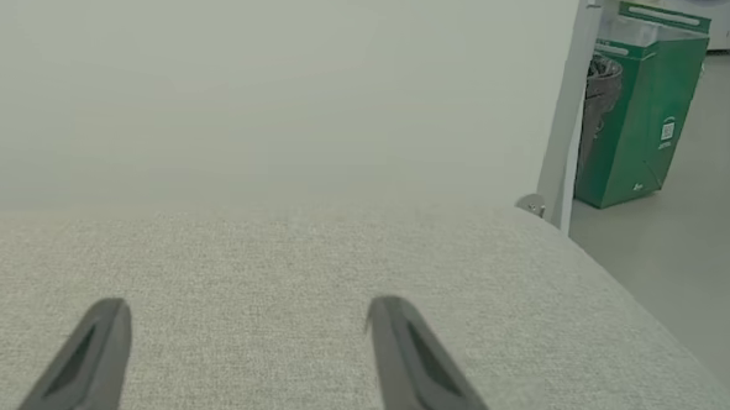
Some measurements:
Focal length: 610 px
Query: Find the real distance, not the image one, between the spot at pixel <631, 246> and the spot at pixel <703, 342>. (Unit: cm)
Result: 30.9 centimetres
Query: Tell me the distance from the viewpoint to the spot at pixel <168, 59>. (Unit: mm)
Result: 685 millimetres
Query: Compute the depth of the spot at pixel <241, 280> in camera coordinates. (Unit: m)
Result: 0.355 metres
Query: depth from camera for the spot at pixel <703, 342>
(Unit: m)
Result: 1.124 metres
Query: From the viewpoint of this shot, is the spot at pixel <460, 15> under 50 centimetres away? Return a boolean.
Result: false
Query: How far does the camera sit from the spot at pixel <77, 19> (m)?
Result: 0.648 metres
